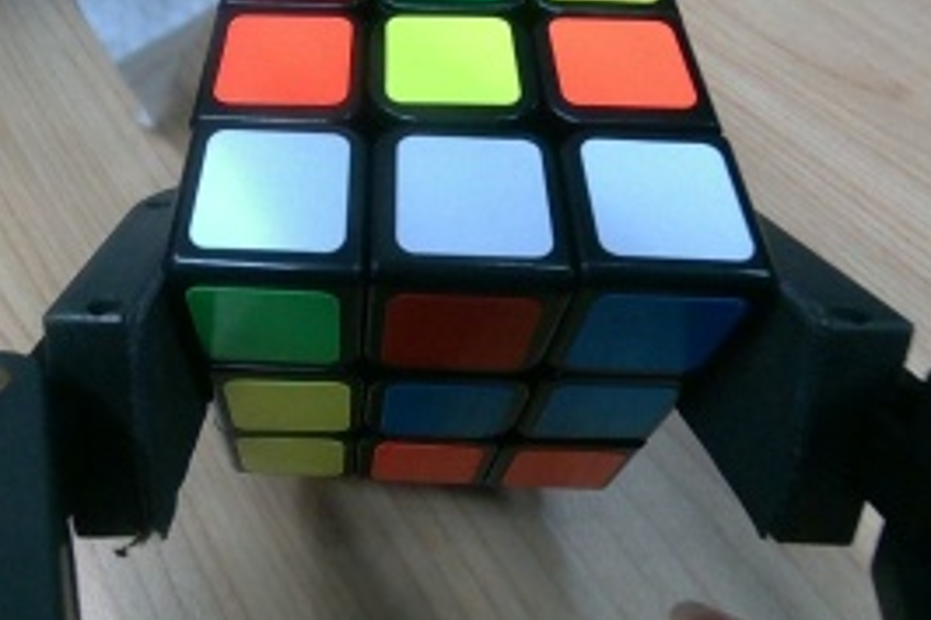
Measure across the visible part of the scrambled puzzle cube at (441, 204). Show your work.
Real span ≈ 5.2 cm
Endpoints: (181, 196), (755, 215)
Apparent span = √((755 − 181)² + (215 − 196)²) = 574 px
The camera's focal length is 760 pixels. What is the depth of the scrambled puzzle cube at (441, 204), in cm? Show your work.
Distance from the camera = focal length × real span / apparent span = 760 × 5.2 / 574 = 6.9 cm
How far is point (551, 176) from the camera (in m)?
0.070
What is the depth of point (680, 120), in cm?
7.4
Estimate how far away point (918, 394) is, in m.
0.064
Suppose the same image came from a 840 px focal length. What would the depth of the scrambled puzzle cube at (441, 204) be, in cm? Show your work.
Distance from the camera = focal length × real span / apparent span = 840 × 5.2 / 574 = 7.6 cm
